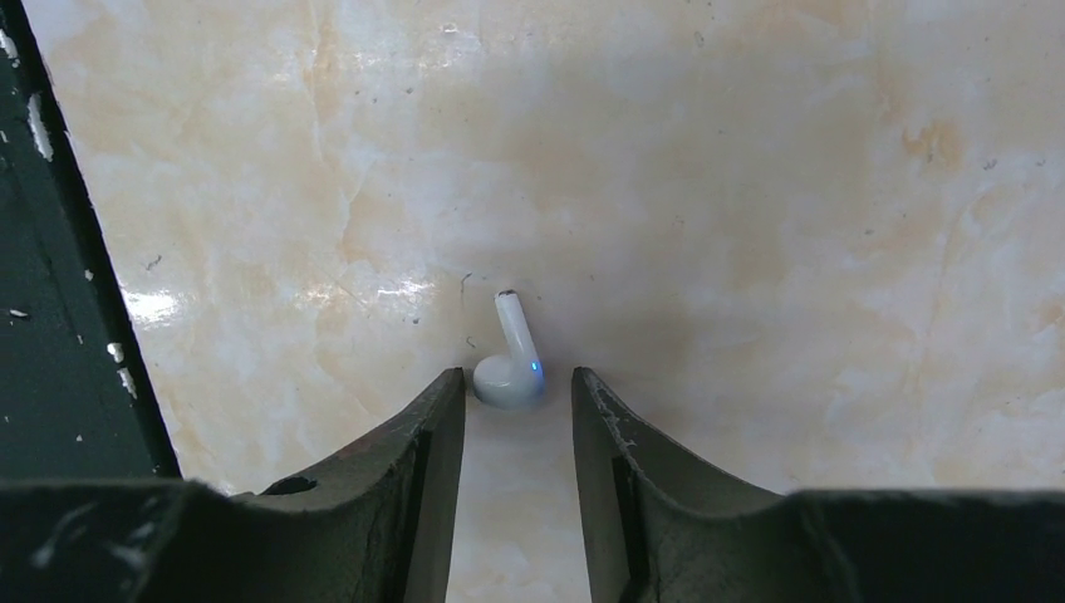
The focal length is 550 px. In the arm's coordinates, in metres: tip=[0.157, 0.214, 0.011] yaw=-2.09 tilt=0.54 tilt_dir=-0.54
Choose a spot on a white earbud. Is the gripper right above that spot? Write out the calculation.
White earbud: pixel (508, 376)
Where the gripper would land: (518, 377)
Offset right in the picture ≈ -0.004 m
Offset up in the picture ≈ 0.000 m
Picture right, in the arm's axes = (cos(yaw), sin(yaw)) = (cos(-2.09), sin(-2.09)) = (-0.496, -0.868)
Picture up, in the arm's axes = (-sin(yaw), cos(yaw)) = (0.868, -0.496)
Move = offset right × picture right + offset up × picture up = -0.004 × (-0.496, -0.868) + 0.000 × (0.868, -0.496) = (0.002, 0.003) m
Target = tip + move = (0.157, 0.214) + (0.002, 0.003) = (0.159, 0.217) m
Distance to move = √(0.002² + 0.003²) = 0.004 m
Lined up (within 0.02 m)? 0.004 < 0.02, so yes
